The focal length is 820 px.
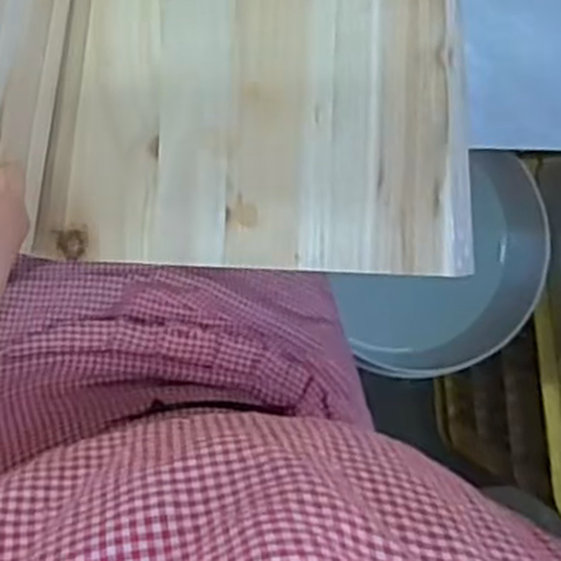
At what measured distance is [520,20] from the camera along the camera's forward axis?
1.530 feet

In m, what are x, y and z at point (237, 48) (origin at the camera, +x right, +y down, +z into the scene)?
(-0.022, -0.122, 0.419)

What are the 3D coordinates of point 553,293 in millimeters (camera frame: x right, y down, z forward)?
(282, 7, 908)

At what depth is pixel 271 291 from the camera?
1.893 feet

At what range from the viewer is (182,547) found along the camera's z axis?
22.7 cm

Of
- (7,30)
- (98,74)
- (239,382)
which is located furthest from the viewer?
(239,382)

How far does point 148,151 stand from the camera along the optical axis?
0.413m

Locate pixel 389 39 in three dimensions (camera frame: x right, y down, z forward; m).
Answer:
(0.059, -0.130, 0.434)

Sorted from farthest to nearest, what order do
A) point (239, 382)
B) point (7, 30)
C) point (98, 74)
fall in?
point (239, 382) → point (98, 74) → point (7, 30)

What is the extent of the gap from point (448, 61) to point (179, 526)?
0.306 m

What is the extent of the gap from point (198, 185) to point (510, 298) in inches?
19.28

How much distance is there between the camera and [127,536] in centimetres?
23.1

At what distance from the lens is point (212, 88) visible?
0.418 m

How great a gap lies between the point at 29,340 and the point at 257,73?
0.685ft

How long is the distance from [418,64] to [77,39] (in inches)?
7.20

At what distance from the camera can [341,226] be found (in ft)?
1.433

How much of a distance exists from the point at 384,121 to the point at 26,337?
24.2 cm

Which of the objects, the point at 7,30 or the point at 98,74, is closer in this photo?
the point at 7,30

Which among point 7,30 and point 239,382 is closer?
point 7,30

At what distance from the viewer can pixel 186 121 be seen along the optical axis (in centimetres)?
41.6

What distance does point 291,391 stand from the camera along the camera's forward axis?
1.761 feet

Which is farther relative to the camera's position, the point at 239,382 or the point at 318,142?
the point at 239,382

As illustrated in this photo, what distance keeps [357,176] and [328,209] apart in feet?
0.077
